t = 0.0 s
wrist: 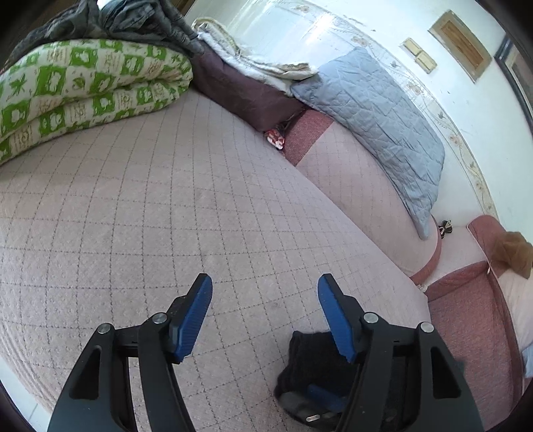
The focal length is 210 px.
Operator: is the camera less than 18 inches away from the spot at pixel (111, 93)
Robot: Yes
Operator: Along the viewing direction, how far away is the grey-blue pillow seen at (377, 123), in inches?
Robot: The camera is 18.6 inches from the grey-blue pillow seen at (377, 123).
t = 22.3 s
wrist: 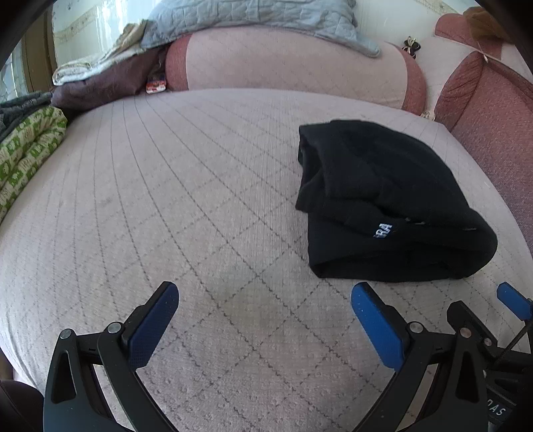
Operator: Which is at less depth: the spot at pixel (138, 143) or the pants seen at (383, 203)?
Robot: Pretty sure it's the pants seen at (383, 203).
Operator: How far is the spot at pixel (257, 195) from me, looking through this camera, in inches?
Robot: It's roughly 7.3 inches from the lens.
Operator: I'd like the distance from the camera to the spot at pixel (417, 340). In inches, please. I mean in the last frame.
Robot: It's roughly 2.0 inches from the lens.
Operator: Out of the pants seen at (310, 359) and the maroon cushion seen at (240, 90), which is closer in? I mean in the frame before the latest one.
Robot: Should be the pants.
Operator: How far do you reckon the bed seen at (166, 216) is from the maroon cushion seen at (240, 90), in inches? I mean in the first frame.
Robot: Somewhere around 16.1 inches.
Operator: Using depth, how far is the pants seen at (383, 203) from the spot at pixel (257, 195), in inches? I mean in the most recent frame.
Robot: I'd say 4.3 inches.
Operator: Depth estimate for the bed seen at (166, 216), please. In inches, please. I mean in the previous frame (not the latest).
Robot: The camera is 8.7 inches from the bed seen at (166, 216).
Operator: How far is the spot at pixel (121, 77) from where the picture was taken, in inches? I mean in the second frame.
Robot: I'd say 13.5 inches.
